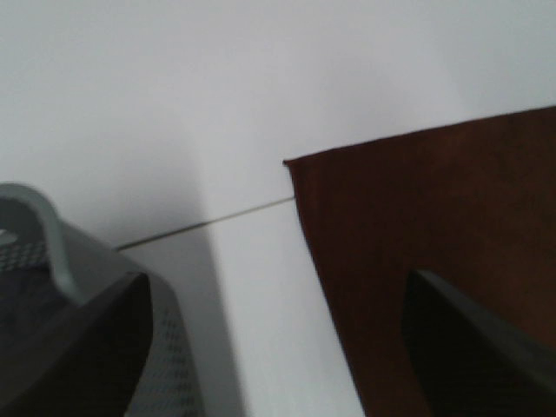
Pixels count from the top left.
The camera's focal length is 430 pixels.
<question>For this image, is the basket near (52, 252) less than 10 cm away from the camera? Return JSON.</question>
<answer>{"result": false}</answer>
<question>Compute the depth of the spot at (254, 239) in camera coordinates. Answer in cm. Return JSON.</question>
<answer>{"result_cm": 41.8}</answer>
<question>Say how far the spot at (282, 70) is from the basket near (52, 252). Answer in cm. Return JSON.</question>
<answer>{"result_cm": 34.0}</answer>
<question>So how far is the spot at (533, 246) from the spot at (248, 68) (cm)? Return JSON.</question>
<answer>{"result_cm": 34.4}</answer>
<question>Depth to the spot at (327, 17), please. Answer in cm. Return JSON.</question>
<answer>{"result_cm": 51.4}</answer>
<question>distance the spot at (254, 182) and the spot at (254, 239)
Answer in cm. Return JSON.</question>
<answer>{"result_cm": 6.1}</answer>
<question>The spot at (248, 68) is how far from the camera (cm)? Return JSON.</question>
<answer>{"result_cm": 50.6}</answer>
